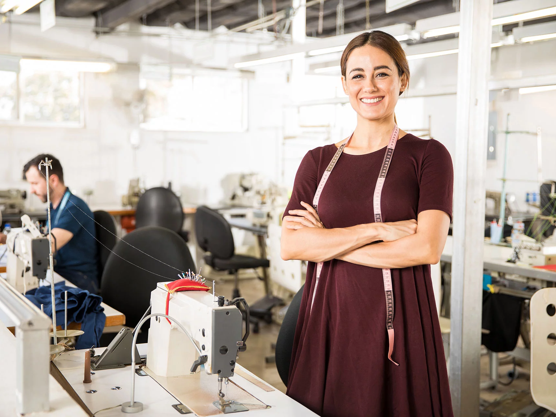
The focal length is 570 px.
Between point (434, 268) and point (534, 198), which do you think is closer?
point (434, 268)

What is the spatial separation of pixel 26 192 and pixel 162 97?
6.66 ft

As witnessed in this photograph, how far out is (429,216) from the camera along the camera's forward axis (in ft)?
4.54

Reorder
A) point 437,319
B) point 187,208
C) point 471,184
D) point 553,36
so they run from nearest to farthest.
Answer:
1. point 437,319
2. point 471,184
3. point 553,36
4. point 187,208

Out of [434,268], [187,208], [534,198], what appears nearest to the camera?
[434,268]

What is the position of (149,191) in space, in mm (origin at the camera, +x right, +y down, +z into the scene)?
(-1226, -160, 5368)

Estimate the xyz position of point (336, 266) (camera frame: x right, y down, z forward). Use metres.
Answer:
(0.15, 0.15, 1.45)

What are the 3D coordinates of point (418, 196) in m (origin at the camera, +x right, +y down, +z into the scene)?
(0.35, -0.03, 1.43)

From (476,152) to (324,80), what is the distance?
536cm

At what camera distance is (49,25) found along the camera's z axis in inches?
132

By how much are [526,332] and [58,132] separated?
200 inches

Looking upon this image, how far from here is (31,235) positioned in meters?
2.31

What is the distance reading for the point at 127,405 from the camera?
1.24m

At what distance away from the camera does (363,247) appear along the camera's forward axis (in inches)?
55.2

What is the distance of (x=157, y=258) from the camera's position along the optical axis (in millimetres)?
2271

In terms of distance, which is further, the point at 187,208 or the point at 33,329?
the point at 187,208

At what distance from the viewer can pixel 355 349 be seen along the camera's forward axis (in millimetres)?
1370

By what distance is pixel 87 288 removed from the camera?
2.90m

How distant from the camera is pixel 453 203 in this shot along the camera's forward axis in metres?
2.03

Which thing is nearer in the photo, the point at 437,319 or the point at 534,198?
the point at 437,319

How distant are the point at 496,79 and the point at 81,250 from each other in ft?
7.06

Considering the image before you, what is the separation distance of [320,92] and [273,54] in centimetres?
278

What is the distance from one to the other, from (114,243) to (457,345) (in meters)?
1.67
